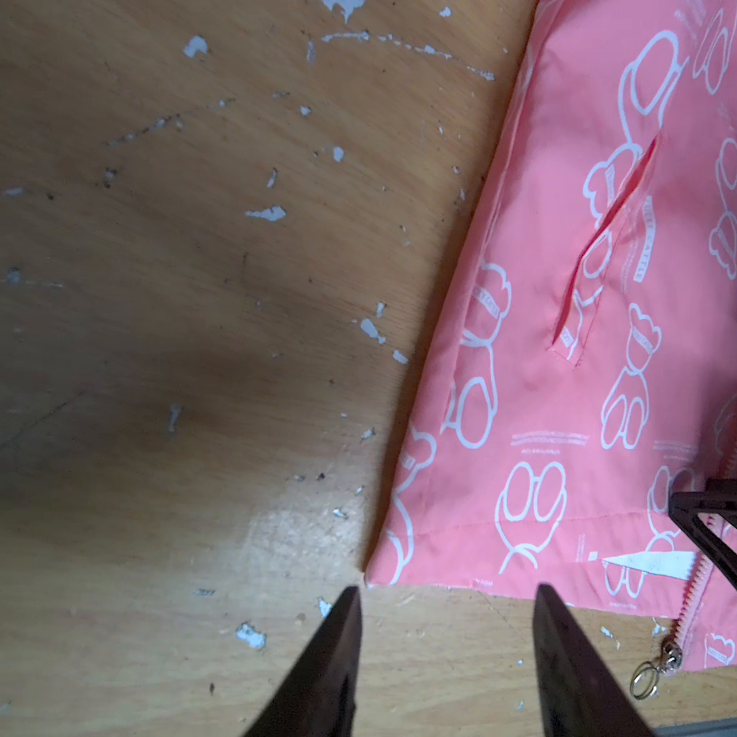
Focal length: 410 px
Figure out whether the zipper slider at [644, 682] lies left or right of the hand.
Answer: Right
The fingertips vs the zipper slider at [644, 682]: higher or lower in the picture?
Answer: Higher
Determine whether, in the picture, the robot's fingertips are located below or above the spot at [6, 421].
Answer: Below
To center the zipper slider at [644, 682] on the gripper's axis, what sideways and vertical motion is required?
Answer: Right by 13.0 cm, down by 18.4 cm
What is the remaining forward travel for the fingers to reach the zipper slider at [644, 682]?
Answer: About 8.0 cm
